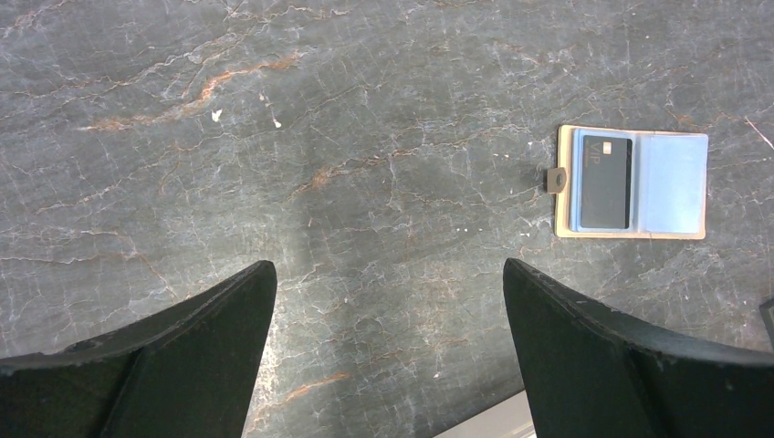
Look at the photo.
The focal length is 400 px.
For my lab report, what is the width of the card holder, in millimeters? Answer in JSON.
Answer: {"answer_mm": 102}
Measure longest side of the black VIP card. Report lengths in millimeters. Answer in JSON.
Answer: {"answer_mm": 85}
Tell me how far into the scene the card holder sits, measured from the camera. Report lengths in millimeters. Answer in JSON.
Answer: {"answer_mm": 376}
How far does the camera sit from the black VIP card, in millimeters? Answer in JSON.
Answer: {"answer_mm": 368}
